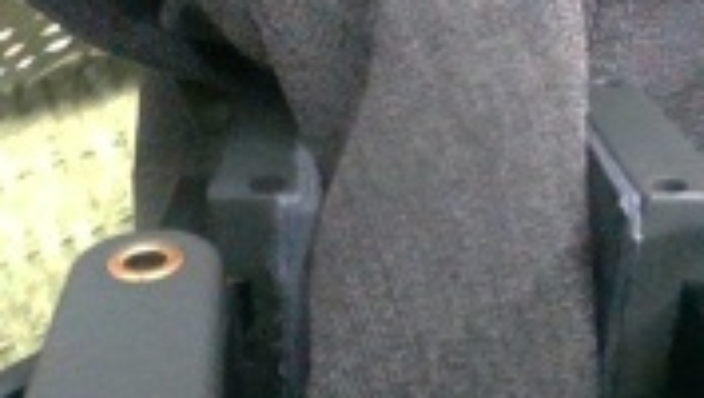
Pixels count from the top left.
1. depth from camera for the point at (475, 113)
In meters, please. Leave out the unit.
0.082
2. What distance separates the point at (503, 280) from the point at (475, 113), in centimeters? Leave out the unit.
1.6
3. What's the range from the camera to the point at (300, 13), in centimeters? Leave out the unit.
9.1
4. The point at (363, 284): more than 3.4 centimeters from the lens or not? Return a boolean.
true
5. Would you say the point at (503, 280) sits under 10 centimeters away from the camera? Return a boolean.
true
